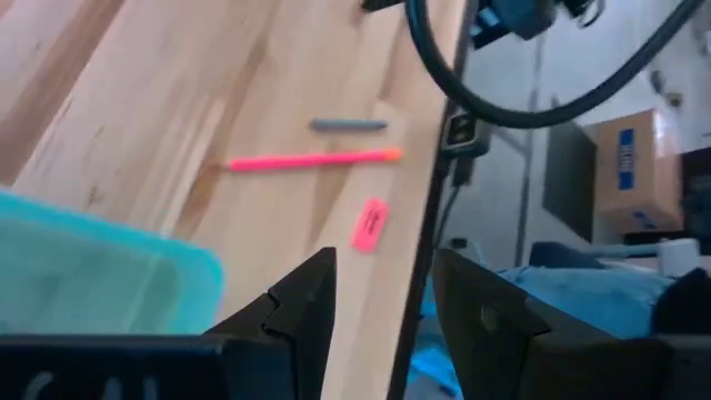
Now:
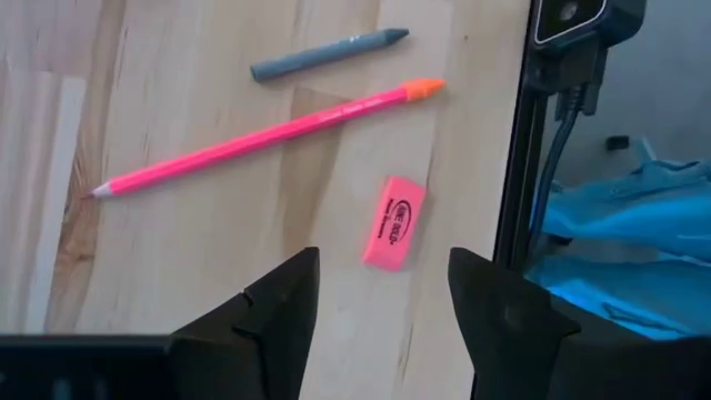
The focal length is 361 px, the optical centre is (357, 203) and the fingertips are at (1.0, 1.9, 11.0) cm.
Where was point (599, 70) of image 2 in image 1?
[470, 168]
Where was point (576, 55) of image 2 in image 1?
[462, 157]
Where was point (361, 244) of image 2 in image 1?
[352, 233]
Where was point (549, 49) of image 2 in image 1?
[450, 151]
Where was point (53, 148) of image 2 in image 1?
[200, 134]
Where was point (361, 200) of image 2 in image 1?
[356, 207]
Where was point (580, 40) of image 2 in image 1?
[465, 151]
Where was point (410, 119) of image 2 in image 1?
[382, 170]
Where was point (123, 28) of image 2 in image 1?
[251, 84]
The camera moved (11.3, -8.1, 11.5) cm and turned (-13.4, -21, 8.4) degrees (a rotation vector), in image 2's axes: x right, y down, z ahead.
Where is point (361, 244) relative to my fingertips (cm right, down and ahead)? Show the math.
Same point in image 1: (352, 233)
Lens distortion: small
Corrected for the turn = (352, 233) rotated by (13.4, 21, -8.4) degrees = (489, 137)
Parallax in x = 489 - 361 = 128 px
Pixels from centre = 489 - 357 = 132 px
Depth = (focal length · move right - pixels from centre · move ahead) / parallax = (361 · 11.3 - 132 · 11.5) / 128 = (4079.3 - 1518) / 128 = 2561.3 / 128 = 20.0 cm
Right of the camera = (x - centre x) · depth / focal length = (361 - 357) · 20.0 / 361 = 0.2 cm
Down from the camera = (y - centre y) · depth / focal length = (244 - 203) · 20.0 / 361 = 2.3 cm
From the fingertips = (right, down, depth) - fingertips = (0.2, 2.3, 20.0) - (1.0, 1.9, 11.0) = (-0.8, 0.4, 9.0) cm
Is that point where the fingertips would close? no
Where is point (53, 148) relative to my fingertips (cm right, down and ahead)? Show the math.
Same point in image 1: (200, 134)
Lens distortion: small
Corrected for the turn = (200, 134) rotated by (13.4, 21, -8.4) degrees = (322, 65)
Parallax in x = 322 - 53 = 269 px
Pixels from centre = 322 - 357 = -35 px
Depth = (focal length · move right - pixels from centre · move ahead) / parallax = (361 · 11.3 - (-35) · 11.5) / 269 = (4079.3 - (-402.5)) / 269 = 4481.8 / 269 = 16.7 cm
Right of the camera ≈ -14.3 cm
Down from the camera ≈ -2.6 cm
From the fingertips = (right, down, depth) - fingertips = (-14.3, -2.6, 16.7) - (1.0, 1.9, 11.0) = (-15.3, -4.5, 5.7) cm
Is that point where the fingertips would close? no
